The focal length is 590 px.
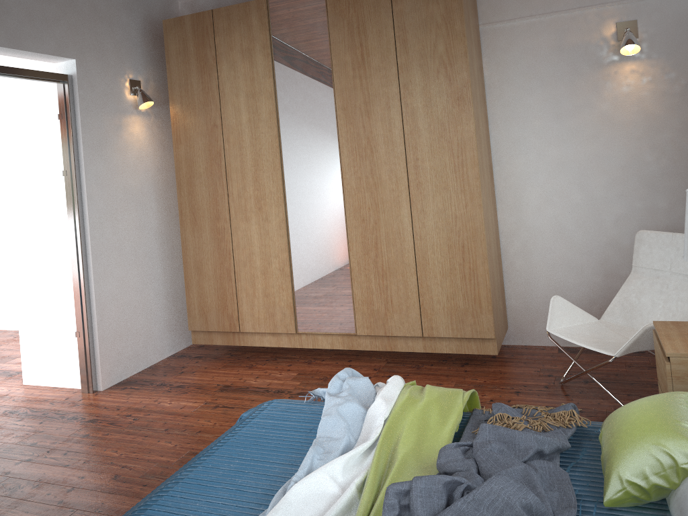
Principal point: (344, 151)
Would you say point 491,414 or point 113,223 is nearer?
point 491,414

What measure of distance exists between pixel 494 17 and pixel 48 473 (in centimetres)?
367

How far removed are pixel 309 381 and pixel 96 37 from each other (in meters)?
2.72

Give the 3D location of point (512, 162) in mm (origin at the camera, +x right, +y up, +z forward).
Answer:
(1146, -77, 3990)

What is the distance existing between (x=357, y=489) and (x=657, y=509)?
2.75 feet

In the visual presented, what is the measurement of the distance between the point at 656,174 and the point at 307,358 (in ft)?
8.56

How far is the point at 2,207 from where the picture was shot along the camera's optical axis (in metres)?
5.82

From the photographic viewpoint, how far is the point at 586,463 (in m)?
1.89

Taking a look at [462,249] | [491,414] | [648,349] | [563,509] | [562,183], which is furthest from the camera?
[562,183]

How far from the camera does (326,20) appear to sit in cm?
385

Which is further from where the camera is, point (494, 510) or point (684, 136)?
point (684, 136)

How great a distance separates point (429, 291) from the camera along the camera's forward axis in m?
3.61

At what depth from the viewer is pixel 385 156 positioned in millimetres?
3702

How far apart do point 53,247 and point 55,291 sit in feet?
0.99

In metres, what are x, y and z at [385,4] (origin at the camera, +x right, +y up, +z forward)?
(0.26, 0.93, 3.69)

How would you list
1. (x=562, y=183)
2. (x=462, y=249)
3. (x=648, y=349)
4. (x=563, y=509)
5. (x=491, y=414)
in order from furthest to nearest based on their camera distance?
(x=562, y=183), (x=462, y=249), (x=648, y=349), (x=491, y=414), (x=563, y=509)

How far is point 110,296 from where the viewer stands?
3.98 m

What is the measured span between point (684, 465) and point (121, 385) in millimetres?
3412

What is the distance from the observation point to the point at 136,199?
429 cm

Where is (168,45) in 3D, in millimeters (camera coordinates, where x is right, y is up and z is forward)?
(-1288, 782, 4314)

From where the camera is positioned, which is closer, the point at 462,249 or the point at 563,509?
the point at 563,509

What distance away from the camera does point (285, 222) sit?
397 cm

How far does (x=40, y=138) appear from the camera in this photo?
13.2ft
